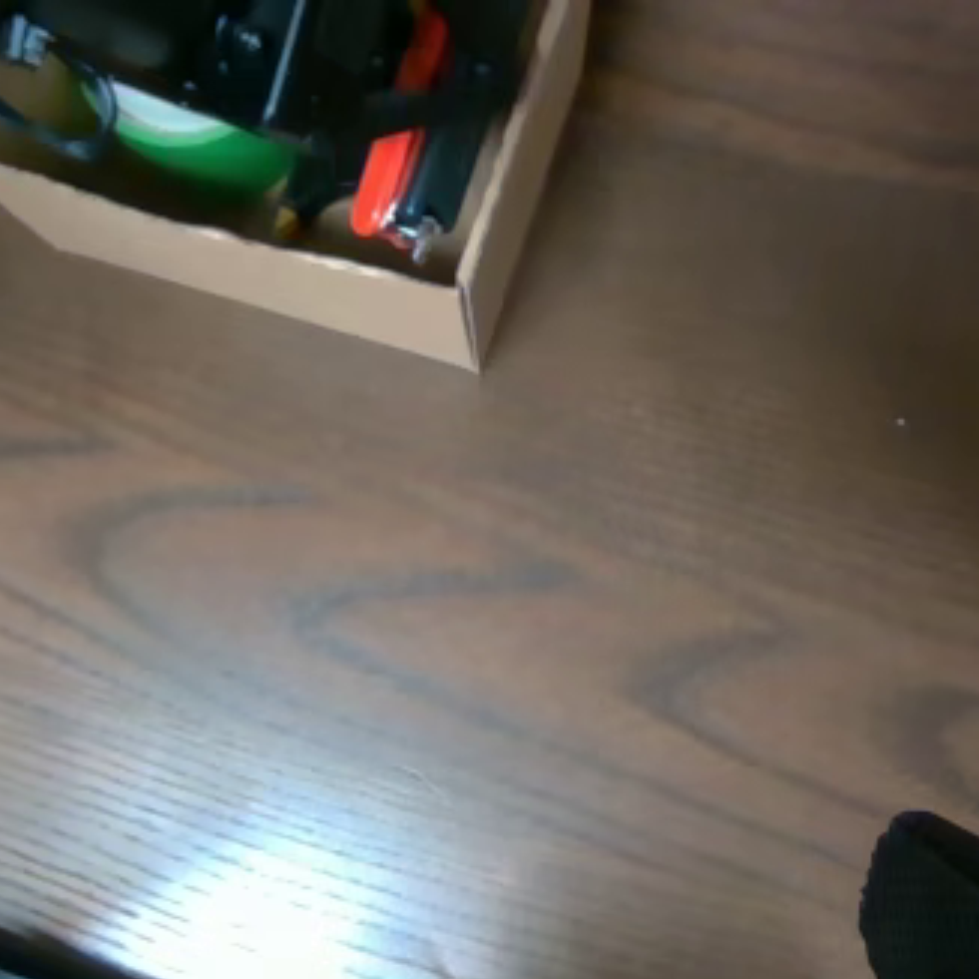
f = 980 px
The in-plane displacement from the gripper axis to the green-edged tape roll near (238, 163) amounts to 2 inches to the left and 2 inches up.
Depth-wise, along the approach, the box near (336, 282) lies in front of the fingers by 10 inches.
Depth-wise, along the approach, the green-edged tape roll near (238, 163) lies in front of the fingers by 12 inches.
